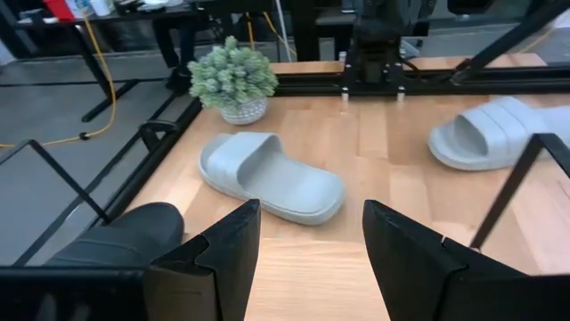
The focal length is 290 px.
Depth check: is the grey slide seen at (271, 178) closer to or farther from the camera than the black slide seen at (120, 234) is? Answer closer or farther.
Farther
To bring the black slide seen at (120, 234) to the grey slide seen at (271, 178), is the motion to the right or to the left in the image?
Right
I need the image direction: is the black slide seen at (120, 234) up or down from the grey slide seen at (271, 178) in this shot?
Down
